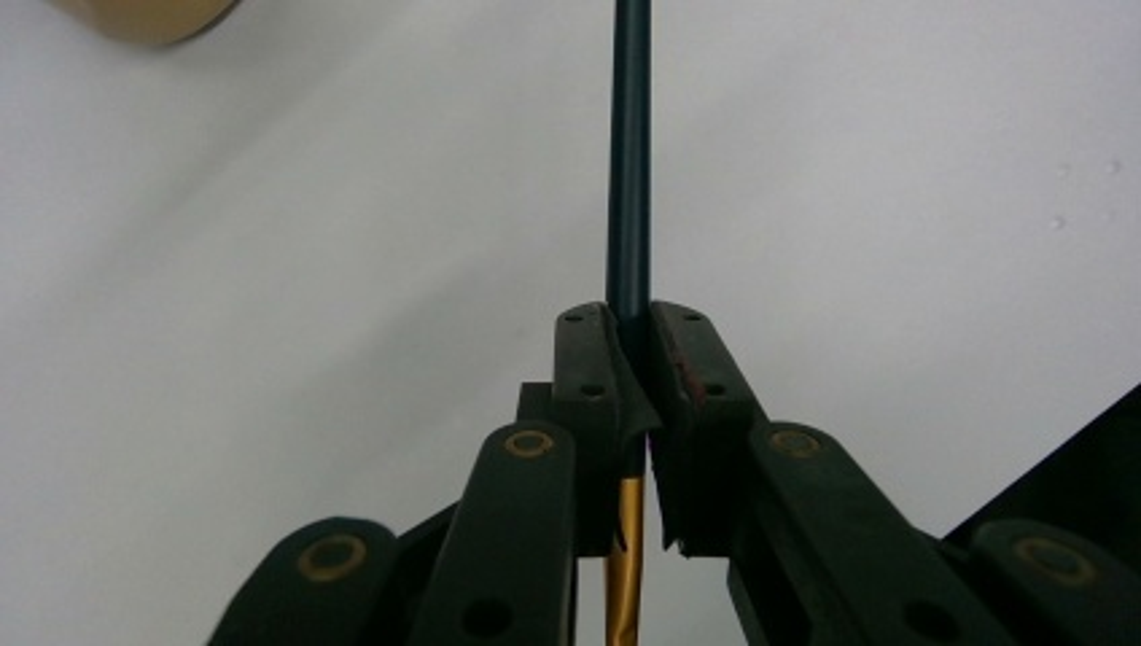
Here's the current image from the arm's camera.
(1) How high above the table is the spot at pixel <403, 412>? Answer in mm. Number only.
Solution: 0
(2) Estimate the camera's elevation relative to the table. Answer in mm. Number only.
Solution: 179
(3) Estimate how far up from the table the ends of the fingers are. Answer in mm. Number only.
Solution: 66
